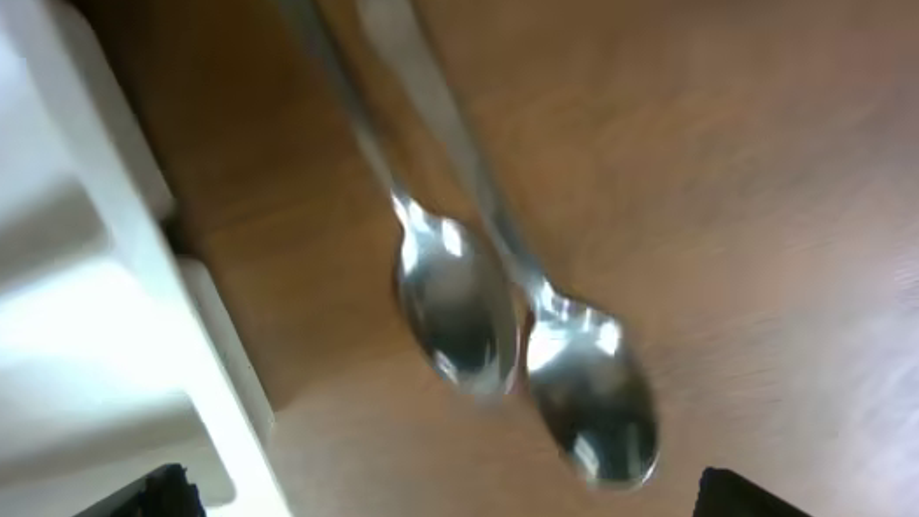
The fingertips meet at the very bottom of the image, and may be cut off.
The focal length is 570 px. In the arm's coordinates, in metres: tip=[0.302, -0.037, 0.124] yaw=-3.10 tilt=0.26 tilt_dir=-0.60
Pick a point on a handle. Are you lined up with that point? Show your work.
Handle: pixel (389, 20)
Going straight down, the gripper lands at: (516, 287)
Gap right in the image ≈ -0.049 m
Gap up in the image ≈ 0.096 m
Image right, in the arm's axes = (cos(yaw), sin(yaw)) = (cos(-3.10), sin(-3.10)) = (-0.999, -0.042)
Image up, in the arm's axes = (-sin(yaw), cos(yaw)) = (0.042, -0.999)
Move = gap right × image right + gap up × image up = -0.049 × (-0.999, -0.042) + 0.096 × (0.042, -0.999) = (0.053, -0.094) m
New position = tip + move = (0.302, -0.037) + (0.053, -0.094) = (0.355, -0.131) m
Distance to move = √(0.053² + (-0.094)²) = 0.108 m
Lined up (within 0.02 m)? 0.108 ≥ 0.02, so no
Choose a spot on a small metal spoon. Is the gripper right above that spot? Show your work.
Small metal spoon: pixel (589, 384)
Going straight down, the gripper lands at: (516, 287)
Gap right in the image ≈ 0.030 m
Gap up in the image ≈ -0.038 m
Image right, in the arm's axes = (cos(yaw), sin(yaw)) = (cos(-3.10), sin(-3.10)) = (-0.999, -0.042)
Image up, in the arm's axes = (-sin(yaw), cos(yaw)) = (0.042, -0.999)
Move = gap right × image right + gap up × image up = 0.030 × (-0.999, -0.042) + (-0.038) × (0.042, -0.999) = (-0.032, 0.037) m
New position = tip + move = (0.302, -0.037) + (-0.032, 0.037) = (0.270, 0.000) m
Distance to move = √((-0.032)² + 0.037²) = 0.049 m
Lined up (within 0.02 m)? 0.049 ≥ 0.02, so no
